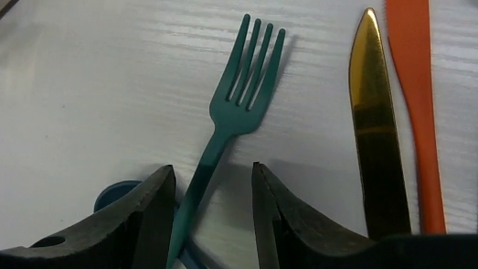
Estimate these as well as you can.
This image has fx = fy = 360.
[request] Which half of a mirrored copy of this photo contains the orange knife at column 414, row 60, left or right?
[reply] left
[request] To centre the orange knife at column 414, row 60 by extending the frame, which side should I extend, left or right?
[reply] right
